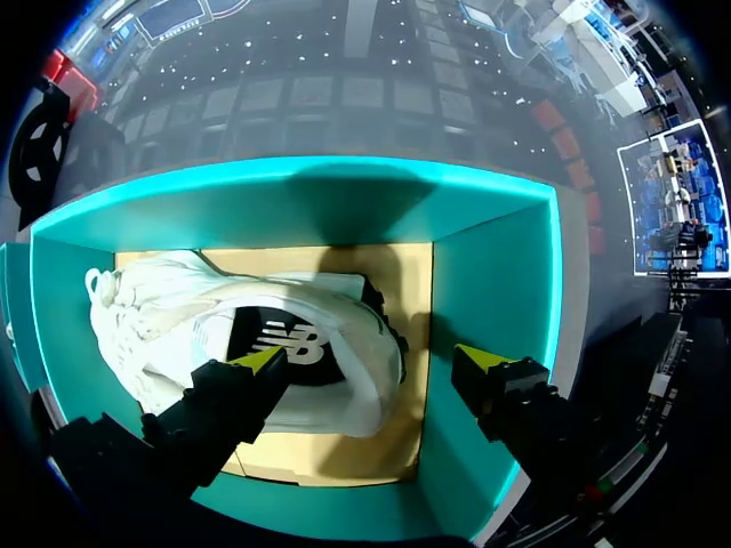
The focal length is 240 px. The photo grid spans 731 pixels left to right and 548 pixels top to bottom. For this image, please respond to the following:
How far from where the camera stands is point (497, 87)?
0.239m

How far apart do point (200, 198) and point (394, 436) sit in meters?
0.256

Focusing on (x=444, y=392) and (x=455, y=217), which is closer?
(x=455, y=217)

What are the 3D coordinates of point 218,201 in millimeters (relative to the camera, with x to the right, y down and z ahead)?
(-56, -23, 74)

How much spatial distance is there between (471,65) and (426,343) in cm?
36.4

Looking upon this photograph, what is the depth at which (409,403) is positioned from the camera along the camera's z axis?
20.4 centimetres

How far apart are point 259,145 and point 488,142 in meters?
0.247

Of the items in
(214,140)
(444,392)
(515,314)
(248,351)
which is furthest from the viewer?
(214,140)

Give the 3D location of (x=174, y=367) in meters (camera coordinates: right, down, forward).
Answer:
(-0.108, 0.058, 0.092)

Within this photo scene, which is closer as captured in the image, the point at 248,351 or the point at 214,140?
the point at 248,351

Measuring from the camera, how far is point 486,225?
12.5 cm

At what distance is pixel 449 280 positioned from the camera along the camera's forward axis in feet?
0.573

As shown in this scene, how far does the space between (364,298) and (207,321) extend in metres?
0.115

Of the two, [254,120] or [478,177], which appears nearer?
[478,177]

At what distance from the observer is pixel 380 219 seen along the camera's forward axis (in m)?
0.119

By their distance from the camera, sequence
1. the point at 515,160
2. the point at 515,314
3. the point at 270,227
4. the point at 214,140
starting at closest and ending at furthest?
the point at 515,314
the point at 270,227
the point at 214,140
the point at 515,160

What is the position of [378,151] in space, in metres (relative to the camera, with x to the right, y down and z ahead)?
(0.008, -0.106, 0.214)

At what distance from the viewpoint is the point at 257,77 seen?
0.642ft

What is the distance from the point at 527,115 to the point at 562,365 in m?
0.366

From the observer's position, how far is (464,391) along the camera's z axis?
3.65 inches

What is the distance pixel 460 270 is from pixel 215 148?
25.4 cm

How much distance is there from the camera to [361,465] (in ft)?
0.641

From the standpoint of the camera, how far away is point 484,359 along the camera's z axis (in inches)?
3.47
